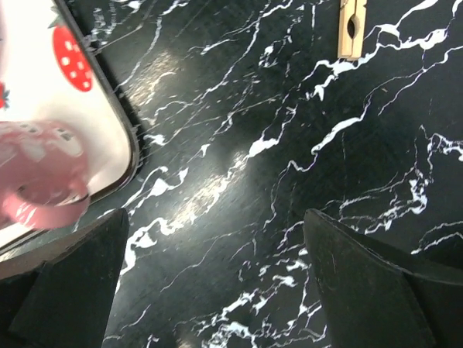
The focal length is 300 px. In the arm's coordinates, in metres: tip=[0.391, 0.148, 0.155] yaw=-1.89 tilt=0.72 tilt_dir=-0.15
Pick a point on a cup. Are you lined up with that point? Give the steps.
Cup: pixel (28, 166)
Spot straight below the gripper: (239, 171)
Gap right in the image ≈ -0.152 m
Gap up in the image ≈ 0.015 m
Image right, in the arm's axes = (cos(yaw), sin(yaw)) = (cos(-1.89), sin(-1.89)) = (-0.314, -0.949)
Image up, in the arm's axes = (-sin(yaw), cos(yaw)) = (0.949, -0.314)
Move = gap right × image right + gap up × image up = -0.152 × (-0.314, -0.949) + 0.015 × (0.949, -0.314) = (0.062, 0.140) m
Goal = tip + move = (0.391, 0.148) + (0.062, 0.140) = (0.453, 0.288) m
Distance to move = √(0.062² + 0.140²) = 0.153 m
Lined up (within 0.02 m)? 0.153 ≥ 0.02, so no
